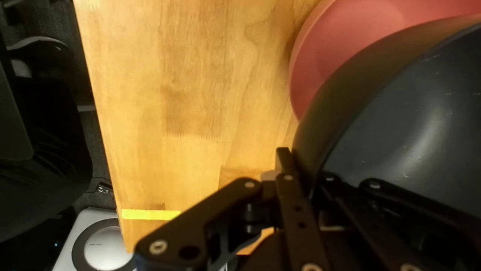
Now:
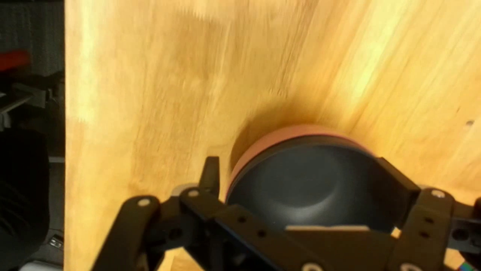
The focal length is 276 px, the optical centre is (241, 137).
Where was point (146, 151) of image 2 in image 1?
[174, 42]
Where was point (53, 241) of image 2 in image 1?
[100, 188]
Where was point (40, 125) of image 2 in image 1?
[60, 76]
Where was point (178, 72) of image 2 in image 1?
out of view
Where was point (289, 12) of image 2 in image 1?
out of view
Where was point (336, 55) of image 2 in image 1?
out of view
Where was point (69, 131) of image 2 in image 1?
[84, 27]
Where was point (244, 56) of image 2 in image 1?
out of view
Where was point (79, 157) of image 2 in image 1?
[102, 60]
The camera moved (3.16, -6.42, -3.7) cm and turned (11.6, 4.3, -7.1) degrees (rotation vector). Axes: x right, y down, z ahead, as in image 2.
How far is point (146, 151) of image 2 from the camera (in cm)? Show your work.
In image 1: (174, 42)
Lens distortion: small
Corrected for the turn = (174, 42) rotated by (-11.6, -4.3, 7.1) degrees = (164, 91)
Disparity in y = 91 - 151 = -60 px
Pixels from centre = 91 - 137 = -46 px
Depth = (focal length × move down - pixels from centre × move ahead) / disparity = (276 × (-6.42) - (-46) × (-3.7)) / (-60) = (-1771.92 - 170.2) / (-60) = -1942.12 / (-60) = 32.4 cm
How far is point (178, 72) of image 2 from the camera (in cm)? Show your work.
In image 1: out of view, so can't triangulate
Estimated depth ≈ 28.4 cm
